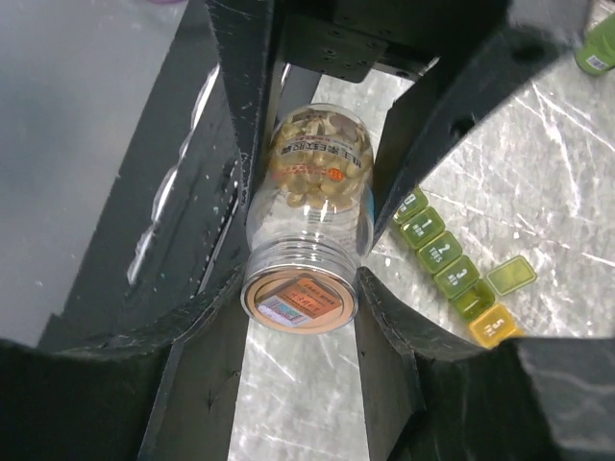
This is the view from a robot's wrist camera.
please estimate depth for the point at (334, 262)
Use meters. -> Roughly 0.122 meters
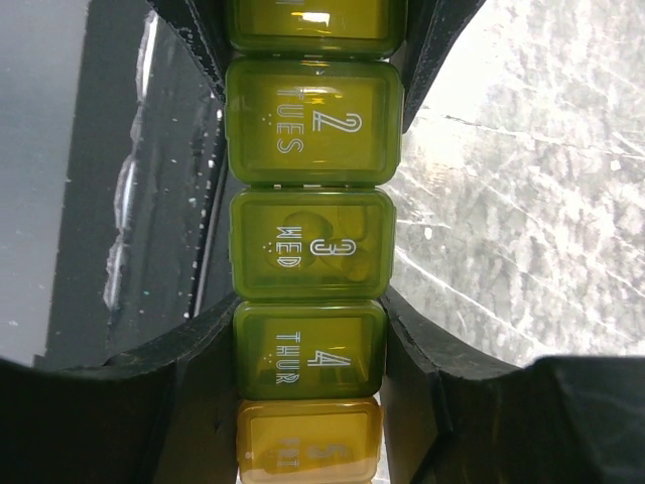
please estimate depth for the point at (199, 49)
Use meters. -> Roughly 0.085 meters
